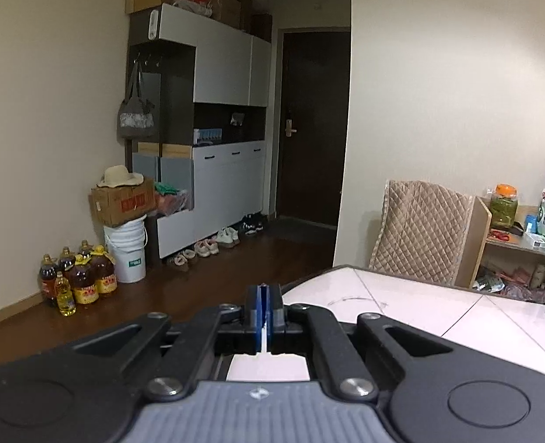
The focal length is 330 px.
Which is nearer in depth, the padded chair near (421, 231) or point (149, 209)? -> padded chair near (421, 231)
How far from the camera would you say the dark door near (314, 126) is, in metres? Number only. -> 2.94
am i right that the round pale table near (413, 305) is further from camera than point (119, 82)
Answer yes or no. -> no
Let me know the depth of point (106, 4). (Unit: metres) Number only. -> 1.58
